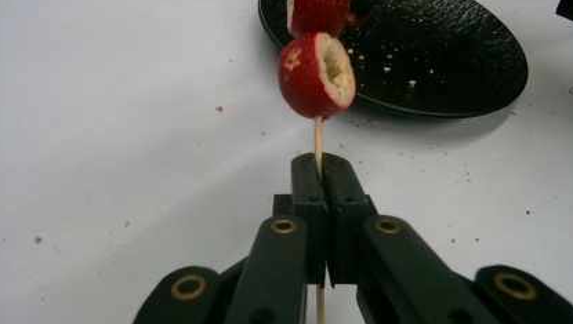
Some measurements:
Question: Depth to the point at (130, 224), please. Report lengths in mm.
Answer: 134 mm.

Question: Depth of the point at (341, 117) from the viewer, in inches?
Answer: 7.6 in.

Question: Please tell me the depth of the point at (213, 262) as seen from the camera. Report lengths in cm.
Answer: 12.9 cm.

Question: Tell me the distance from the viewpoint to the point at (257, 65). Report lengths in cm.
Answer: 21.2 cm.

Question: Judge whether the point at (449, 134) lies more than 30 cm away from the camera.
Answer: No.

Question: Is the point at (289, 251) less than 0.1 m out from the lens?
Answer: Yes.

